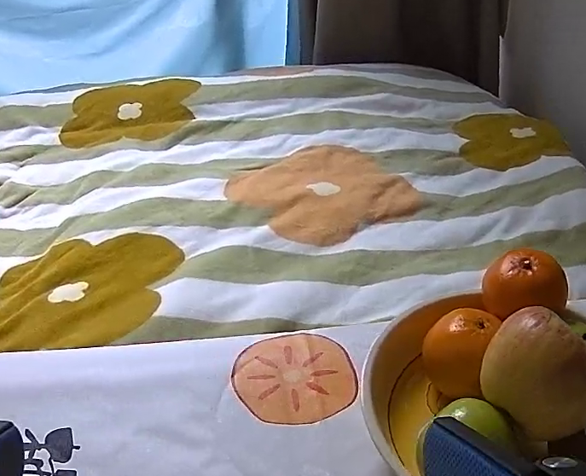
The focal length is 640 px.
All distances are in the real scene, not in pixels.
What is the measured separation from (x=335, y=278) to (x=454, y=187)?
0.31 metres

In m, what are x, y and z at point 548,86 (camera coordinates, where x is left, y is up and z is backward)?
(-0.591, 0.352, -1.357)

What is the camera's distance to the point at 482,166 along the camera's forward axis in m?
1.04

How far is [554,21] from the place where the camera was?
4.189ft

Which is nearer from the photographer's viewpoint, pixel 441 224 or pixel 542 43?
pixel 441 224

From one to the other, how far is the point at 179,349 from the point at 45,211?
60.8cm

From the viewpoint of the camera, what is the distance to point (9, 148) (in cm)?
111.8

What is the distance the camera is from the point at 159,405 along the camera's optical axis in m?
0.39

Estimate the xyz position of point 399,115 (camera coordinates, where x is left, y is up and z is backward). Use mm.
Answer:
(-205, 233, -1189)

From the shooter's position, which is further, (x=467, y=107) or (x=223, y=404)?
(x=467, y=107)

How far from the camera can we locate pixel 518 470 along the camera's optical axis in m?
0.10

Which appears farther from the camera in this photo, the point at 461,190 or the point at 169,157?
the point at 169,157

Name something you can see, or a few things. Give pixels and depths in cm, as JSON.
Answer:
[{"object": "flowered quilt", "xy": [149, 203], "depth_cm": 93.6}, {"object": "large apple", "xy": [543, 374], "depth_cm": 29.9}, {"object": "white fruit-print cloth", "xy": [166, 416], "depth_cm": 38.3}, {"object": "yellow bowl", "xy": [384, 416], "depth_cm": 36.5}]

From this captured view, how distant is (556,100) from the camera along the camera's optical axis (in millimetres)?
1331

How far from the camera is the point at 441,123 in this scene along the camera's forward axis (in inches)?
46.60

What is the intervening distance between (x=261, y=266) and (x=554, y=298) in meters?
0.47

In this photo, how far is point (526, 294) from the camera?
15.17 inches

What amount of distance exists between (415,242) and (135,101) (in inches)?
26.02
